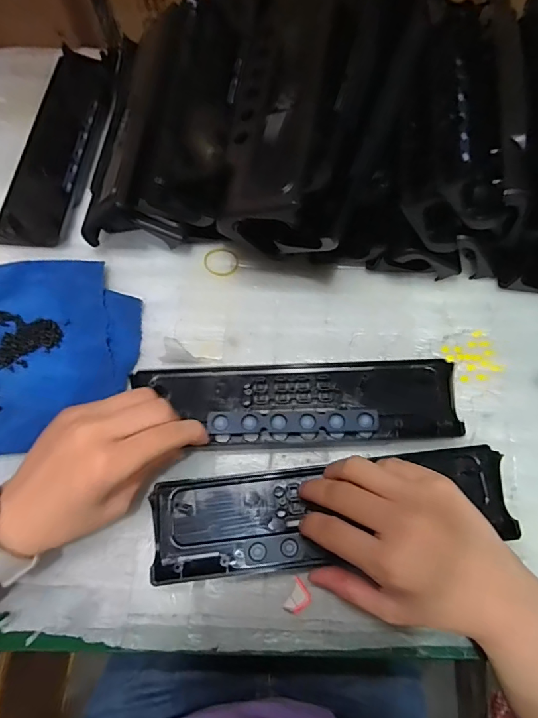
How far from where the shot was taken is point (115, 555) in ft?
0.996

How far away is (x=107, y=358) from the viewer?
36.6 centimetres

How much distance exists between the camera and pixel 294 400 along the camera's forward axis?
0.343 m

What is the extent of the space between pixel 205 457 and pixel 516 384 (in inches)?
9.92

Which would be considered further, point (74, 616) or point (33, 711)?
point (33, 711)

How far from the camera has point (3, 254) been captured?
425mm

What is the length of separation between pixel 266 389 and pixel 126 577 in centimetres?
16.5

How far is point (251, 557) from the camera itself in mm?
294

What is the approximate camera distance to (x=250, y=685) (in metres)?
0.410

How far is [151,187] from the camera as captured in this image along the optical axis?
387mm

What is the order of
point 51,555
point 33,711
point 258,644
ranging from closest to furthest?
point 258,644 < point 51,555 < point 33,711

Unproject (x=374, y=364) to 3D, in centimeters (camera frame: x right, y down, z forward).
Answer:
(8.6, 0.6, 35.4)

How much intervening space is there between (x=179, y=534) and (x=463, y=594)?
0.185 meters

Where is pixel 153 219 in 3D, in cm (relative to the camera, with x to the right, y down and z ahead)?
(-9.4, -11.3, 38.8)

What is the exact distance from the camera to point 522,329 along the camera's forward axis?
363 millimetres

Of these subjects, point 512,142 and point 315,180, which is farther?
point 512,142

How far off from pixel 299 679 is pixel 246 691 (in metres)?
0.053

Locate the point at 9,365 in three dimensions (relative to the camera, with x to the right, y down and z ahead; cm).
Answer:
(-20.5, 0.8, 36.9)

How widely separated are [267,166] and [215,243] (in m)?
0.111

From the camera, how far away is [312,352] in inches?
14.45

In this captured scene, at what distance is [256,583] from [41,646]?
14.9 cm

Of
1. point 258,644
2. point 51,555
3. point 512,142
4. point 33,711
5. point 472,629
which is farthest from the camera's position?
point 33,711

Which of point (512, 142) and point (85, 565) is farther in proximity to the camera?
point (512, 142)
